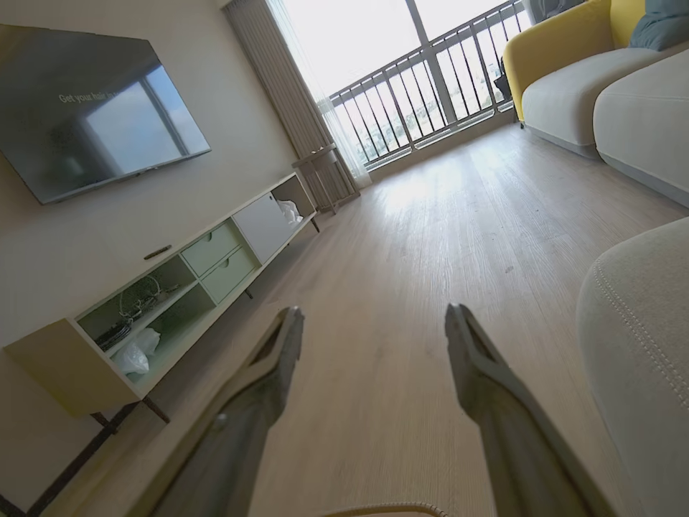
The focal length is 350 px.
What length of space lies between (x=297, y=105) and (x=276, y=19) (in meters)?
0.73

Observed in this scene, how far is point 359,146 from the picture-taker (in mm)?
3799

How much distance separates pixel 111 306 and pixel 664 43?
7.899 ft

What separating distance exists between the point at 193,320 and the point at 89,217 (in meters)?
0.68

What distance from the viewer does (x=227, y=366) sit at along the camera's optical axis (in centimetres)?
150.9

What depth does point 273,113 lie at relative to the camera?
352.9cm

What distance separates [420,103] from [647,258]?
11.632 ft

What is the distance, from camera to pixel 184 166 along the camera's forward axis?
7.486 feet

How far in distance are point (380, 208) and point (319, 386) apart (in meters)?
1.74

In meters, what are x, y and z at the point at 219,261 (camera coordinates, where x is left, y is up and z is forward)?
(0.598, -0.019, 1.759)

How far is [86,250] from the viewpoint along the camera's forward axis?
162.4cm

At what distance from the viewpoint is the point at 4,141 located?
1420 millimetres

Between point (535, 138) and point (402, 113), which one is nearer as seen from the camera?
point (535, 138)

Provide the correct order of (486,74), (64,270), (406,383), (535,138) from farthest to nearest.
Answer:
(486,74) > (535,138) > (64,270) > (406,383)

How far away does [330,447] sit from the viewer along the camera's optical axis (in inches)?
33.22

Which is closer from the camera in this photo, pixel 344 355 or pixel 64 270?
pixel 344 355

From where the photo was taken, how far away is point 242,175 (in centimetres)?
276.7

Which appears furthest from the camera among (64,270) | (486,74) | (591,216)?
(486,74)

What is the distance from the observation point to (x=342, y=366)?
1.11 meters

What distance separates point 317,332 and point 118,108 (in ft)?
5.28

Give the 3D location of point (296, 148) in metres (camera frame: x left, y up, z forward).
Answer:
(0.487, 1.107, 3.667)

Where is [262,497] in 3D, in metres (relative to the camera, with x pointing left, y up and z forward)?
(0.182, -0.533, 0.798)
